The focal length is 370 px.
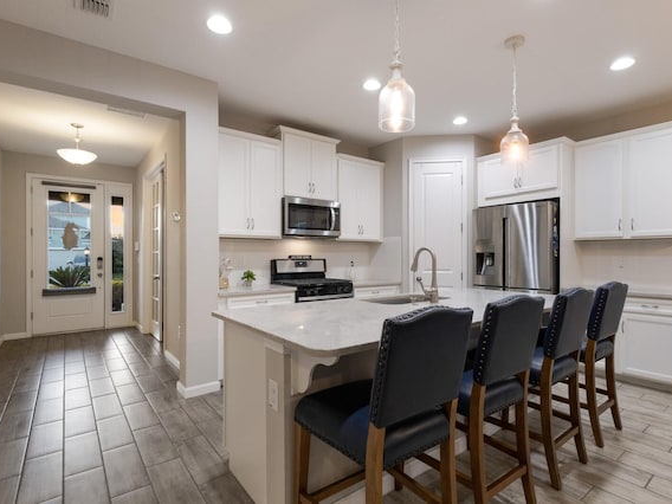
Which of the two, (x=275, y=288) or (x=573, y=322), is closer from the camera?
(x=573, y=322)

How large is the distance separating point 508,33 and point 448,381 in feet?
8.02

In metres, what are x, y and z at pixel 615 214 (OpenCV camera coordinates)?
(2.84, -0.38, 3.60)

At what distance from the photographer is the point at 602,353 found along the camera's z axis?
235 centimetres

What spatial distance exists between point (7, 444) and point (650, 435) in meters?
4.19

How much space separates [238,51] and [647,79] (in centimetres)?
347

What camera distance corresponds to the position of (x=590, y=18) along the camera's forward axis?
2313 millimetres

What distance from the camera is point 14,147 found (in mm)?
5044

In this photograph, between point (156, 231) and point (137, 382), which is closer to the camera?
point (137, 382)

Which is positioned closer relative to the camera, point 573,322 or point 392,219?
point 573,322

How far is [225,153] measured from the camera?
12.1 feet

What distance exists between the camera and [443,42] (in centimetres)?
262

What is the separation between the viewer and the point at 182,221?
323cm

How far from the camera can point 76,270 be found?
5.73 metres

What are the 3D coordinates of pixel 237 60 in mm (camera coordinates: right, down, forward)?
(-781, -1519, 2935)

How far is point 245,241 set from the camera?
13.9 ft

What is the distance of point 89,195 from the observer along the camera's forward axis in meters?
5.77

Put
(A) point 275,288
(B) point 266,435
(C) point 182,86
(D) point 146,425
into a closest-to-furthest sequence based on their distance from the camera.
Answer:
(B) point 266,435 → (D) point 146,425 → (C) point 182,86 → (A) point 275,288

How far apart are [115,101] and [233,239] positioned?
173 cm

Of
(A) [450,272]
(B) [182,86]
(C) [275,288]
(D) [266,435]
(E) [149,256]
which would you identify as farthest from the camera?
(E) [149,256]

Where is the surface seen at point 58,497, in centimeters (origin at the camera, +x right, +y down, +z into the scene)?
(-139, 123, 188)

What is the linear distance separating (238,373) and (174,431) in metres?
1.04

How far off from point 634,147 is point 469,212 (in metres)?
1.72
